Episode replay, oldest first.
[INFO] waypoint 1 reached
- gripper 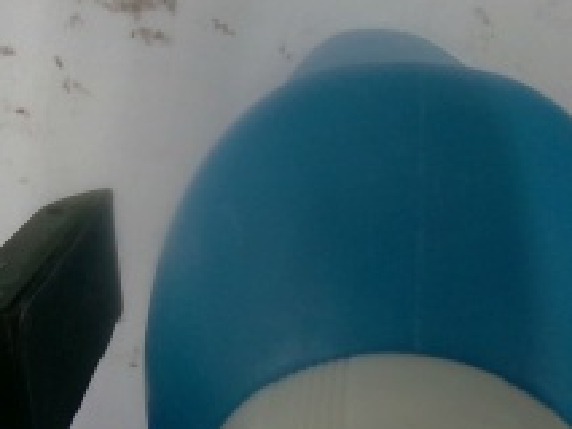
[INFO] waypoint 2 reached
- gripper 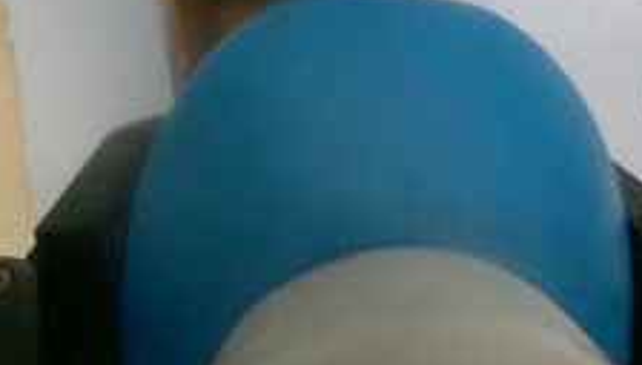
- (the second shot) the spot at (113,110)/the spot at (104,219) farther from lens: The spot at (113,110)
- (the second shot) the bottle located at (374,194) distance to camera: 70 millimetres
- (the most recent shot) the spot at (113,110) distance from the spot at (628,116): 349 millimetres
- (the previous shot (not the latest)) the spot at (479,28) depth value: 197 millimetres
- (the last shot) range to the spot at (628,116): 431 millimetres
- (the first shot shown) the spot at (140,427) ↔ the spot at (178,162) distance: 121 millimetres
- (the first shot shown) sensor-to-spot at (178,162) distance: 230 millimetres
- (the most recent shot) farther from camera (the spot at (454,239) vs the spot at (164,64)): The spot at (164,64)
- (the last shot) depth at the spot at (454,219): 70 millimetres
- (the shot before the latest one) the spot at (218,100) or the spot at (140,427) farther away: The spot at (140,427)
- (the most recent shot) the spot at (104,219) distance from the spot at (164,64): 344 millimetres
